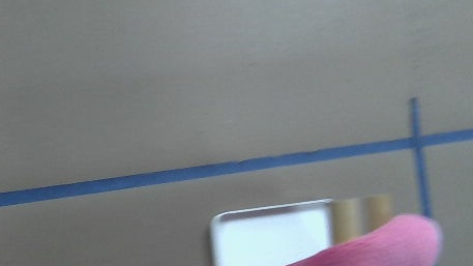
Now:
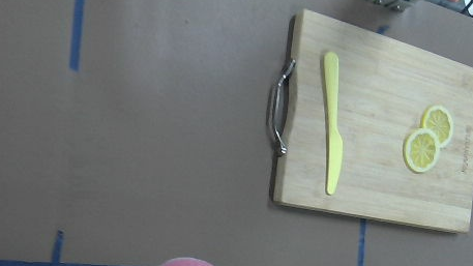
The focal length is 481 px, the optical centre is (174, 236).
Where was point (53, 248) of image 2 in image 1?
[410, 121]
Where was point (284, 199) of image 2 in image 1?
out of view
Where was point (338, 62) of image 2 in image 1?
out of view
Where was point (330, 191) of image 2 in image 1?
out of view
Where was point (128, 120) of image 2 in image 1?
out of view
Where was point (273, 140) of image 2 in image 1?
out of view
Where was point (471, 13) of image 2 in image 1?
out of view
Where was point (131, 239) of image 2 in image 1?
out of view
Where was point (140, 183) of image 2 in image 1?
out of view
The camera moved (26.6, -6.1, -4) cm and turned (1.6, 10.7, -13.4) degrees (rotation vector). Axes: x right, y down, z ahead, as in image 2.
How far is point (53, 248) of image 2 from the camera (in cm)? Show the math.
In image 1: (410, 121)
Lens distortion: small
Corrected for the turn = (410, 121) rotated by (-1.6, -10.7, 13.4) degrees = (323, 186)
Shift in x = 323 - 53 = 270 px
Pixels from centre = 323 - 174 = 149 px
Depth = (focal length * move right - pixels from centre * move ahead) / shift = (481 * 26.6 - 149 * (-4)) / 270 = (12794.6 - (-596)) / 270 = 13390.6 / 270 = 49.6 cm
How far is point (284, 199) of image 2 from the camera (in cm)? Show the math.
In image 1: out of view, so can't triangulate
Depth by eye ~ 57.9 cm
